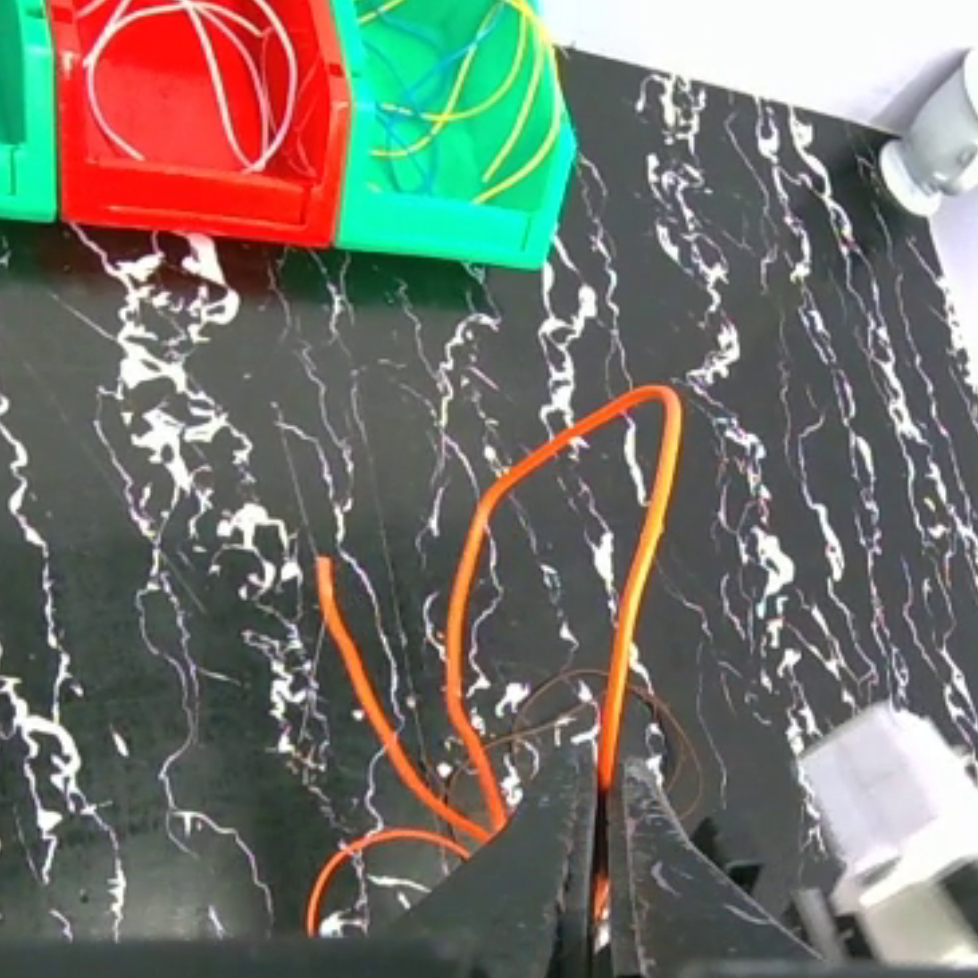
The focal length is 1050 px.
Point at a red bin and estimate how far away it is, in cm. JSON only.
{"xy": [156, 170], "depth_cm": 44.8}
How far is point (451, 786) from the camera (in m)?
0.501
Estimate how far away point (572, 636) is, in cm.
55.9
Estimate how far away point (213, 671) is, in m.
0.456
